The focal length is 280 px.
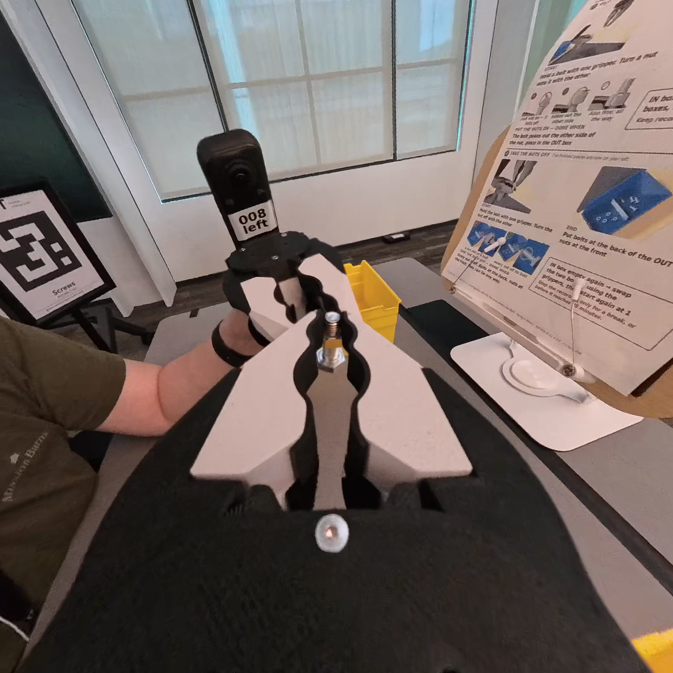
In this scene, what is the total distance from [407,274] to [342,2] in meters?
2.772

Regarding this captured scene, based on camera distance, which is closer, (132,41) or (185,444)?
(185,444)

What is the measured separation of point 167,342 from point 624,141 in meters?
0.812

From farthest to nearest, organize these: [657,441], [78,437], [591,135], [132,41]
1. [132,41]
2. [78,437]
3. [657,441]
4. [591,135]

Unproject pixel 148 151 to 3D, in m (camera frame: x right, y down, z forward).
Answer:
(-1.535, -1.509, 2.304)

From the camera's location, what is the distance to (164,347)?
2.163ft

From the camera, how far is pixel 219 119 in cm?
232.5

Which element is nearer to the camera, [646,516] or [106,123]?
[646,516]

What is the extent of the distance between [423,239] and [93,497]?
3.256 m

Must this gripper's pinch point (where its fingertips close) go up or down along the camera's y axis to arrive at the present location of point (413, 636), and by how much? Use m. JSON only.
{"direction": "down", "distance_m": 0.055}

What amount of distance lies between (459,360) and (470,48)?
3.434 meters

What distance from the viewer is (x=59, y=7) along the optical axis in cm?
175.8

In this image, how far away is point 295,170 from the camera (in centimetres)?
267.7

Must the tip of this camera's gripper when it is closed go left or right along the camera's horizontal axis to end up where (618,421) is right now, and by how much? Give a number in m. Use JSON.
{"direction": "right", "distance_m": 0.375}

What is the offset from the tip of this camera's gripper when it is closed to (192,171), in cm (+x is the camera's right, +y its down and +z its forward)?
(-124.8, -141.5, 229.3)

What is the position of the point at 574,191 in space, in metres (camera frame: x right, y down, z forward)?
(0.248, -0.151, 0.294)

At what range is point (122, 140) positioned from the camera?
2158mm

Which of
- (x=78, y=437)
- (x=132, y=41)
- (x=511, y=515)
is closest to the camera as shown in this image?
(x=511, y=515)

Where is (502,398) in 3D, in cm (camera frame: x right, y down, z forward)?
(25.1, 9.3, 42.5)

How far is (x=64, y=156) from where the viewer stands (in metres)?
1.067

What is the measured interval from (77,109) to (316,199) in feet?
5.840

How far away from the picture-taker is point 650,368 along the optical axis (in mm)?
235

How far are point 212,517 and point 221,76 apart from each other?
308.8 cm

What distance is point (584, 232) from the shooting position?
11.24 inches

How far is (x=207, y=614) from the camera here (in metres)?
0.041

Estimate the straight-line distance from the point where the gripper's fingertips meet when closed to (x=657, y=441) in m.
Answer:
0.469

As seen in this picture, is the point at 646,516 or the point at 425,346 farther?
the point at 425,346
